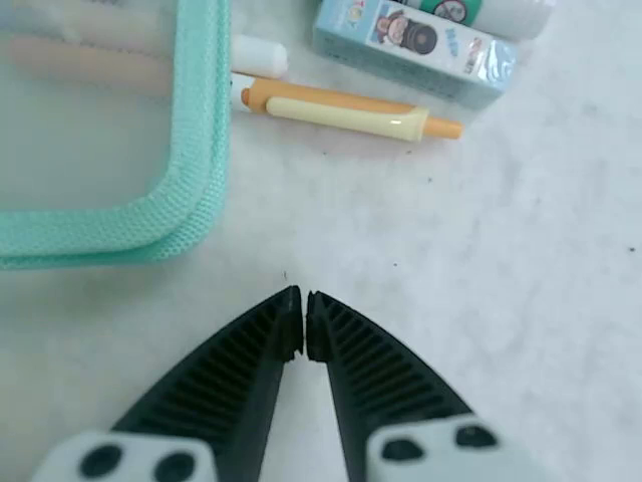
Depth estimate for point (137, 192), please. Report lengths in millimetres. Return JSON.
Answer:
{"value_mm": 171}
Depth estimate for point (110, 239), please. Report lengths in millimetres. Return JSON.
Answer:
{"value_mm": 131}
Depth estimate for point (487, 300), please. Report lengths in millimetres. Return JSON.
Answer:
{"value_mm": 179}
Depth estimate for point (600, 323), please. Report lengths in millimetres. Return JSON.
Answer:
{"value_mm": 180}
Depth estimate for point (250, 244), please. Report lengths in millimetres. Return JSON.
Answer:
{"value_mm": 177}
